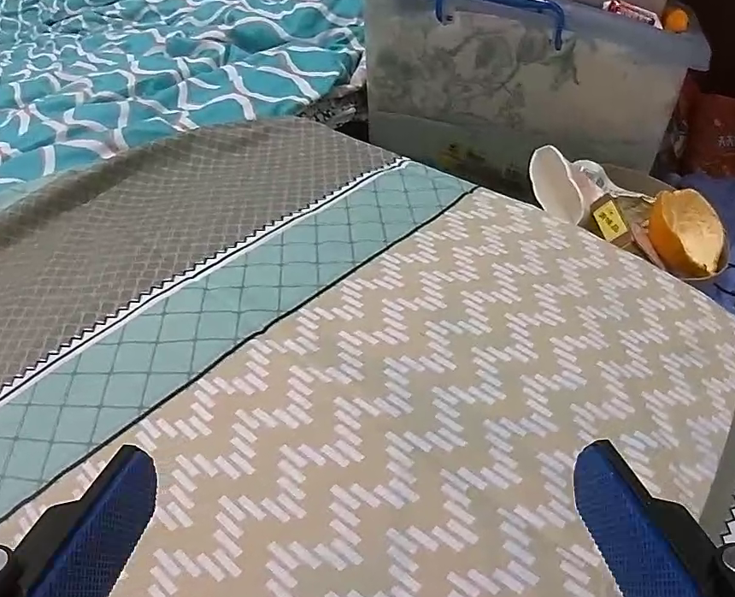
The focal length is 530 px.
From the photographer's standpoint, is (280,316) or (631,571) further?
(280,316)

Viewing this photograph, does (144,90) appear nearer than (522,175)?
No

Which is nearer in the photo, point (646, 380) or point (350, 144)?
point (646, 380)

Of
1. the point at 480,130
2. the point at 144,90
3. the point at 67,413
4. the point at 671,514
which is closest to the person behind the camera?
the point at 671,514

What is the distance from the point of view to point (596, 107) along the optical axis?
1.797 ft

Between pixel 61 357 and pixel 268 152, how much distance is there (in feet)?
1.041

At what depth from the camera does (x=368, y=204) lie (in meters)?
0.454

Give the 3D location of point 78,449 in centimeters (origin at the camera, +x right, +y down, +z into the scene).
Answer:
(-16.0, 8.2, 25.1)

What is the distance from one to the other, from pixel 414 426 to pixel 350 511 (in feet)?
0.202

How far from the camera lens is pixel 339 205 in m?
0.453

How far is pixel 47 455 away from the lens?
0.246 metres

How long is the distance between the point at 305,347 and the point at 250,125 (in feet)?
1.172

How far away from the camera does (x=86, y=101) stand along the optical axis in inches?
27.10

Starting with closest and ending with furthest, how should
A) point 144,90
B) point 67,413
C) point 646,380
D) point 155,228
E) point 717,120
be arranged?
point 67,413, point 646,380, point 155,228, point 144,90, point 717,120

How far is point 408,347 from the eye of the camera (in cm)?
32.1

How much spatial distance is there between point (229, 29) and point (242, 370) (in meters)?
0.809

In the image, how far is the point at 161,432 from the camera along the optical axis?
0.870 ft

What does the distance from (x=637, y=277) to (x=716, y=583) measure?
36.0 centimetres

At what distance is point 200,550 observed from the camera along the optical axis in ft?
0.704

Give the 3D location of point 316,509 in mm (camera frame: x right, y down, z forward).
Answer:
(-24, 100, 235)

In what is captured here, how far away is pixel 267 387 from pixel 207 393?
1.37 inches

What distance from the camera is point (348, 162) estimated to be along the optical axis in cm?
51.8

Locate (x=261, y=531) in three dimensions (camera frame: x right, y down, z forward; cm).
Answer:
(-5.0, 10.8, 22.5)
